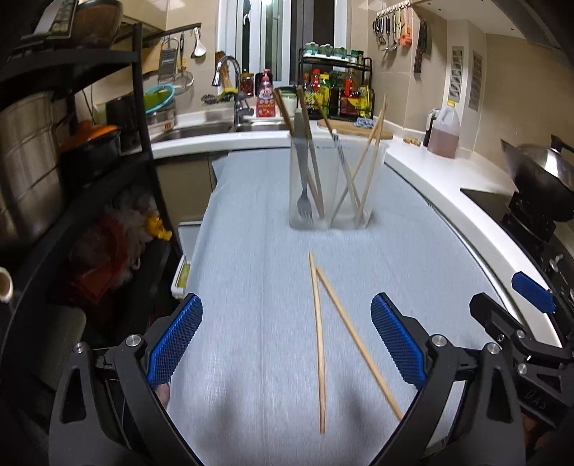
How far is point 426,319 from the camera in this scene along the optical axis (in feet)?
0.750

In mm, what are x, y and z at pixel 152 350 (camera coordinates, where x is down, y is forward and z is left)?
(44, 63, 51)

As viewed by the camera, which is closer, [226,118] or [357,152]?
[357,152]

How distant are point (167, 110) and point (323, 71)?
2.890ft

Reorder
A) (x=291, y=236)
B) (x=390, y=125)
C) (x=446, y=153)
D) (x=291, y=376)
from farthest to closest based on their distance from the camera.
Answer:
1. (x=390, y=125)
2. (x=446, y=153)
3. (x=291, y=236)
4. (x=291, y=376)

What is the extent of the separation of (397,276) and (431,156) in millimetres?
661

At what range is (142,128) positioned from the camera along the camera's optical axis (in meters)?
0.571

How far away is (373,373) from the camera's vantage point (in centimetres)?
18.0

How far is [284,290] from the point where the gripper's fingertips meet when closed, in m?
0.148

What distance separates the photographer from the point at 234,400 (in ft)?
0.524

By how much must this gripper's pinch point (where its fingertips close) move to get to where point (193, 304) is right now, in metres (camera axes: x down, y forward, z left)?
(0.002, -0.029, 0.048)

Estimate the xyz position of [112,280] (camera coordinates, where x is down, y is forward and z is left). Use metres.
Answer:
(0.139, 0.487, 0.517)

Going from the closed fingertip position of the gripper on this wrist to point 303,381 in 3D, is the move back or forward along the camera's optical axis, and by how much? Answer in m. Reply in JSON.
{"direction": "forward", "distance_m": 0.049}

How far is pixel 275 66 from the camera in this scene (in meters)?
1.056

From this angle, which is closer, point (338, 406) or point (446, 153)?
point (338, 406)

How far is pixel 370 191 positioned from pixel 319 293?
192mm

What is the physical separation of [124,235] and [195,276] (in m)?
0.511

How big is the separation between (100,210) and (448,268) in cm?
74.4

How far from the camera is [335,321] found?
23.7 cm

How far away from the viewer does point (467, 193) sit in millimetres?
413

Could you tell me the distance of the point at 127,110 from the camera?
0.593 m

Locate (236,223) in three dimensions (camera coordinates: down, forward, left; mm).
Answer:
(-17, 386, 91)

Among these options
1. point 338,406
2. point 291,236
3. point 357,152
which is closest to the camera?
point 338,406

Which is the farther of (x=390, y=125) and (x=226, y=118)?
(x=226, y=118)

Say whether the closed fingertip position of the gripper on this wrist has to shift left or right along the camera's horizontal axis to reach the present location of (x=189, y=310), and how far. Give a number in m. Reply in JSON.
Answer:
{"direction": "left", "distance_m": 0.048}

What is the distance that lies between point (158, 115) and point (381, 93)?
117.4 cm

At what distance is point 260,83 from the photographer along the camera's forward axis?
3.292 feet
